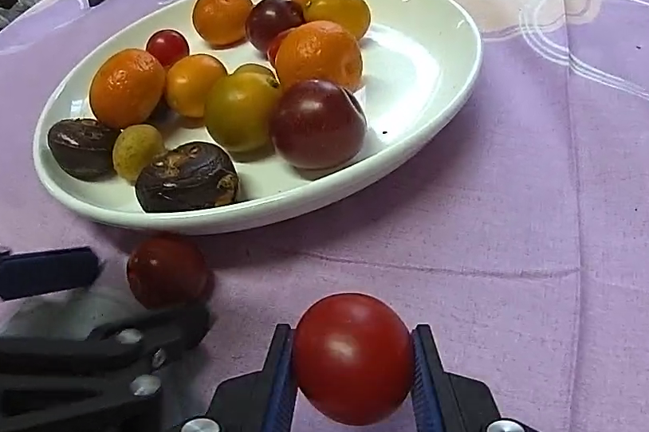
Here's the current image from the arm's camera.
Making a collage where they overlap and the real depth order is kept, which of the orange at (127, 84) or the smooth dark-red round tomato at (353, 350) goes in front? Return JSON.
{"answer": "the smooth dark-red round tomato"}

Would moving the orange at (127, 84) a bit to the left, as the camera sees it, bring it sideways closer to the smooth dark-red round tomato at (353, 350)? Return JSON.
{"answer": "no"}

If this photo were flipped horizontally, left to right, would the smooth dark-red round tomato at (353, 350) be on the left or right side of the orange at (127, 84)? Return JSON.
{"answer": "left"}

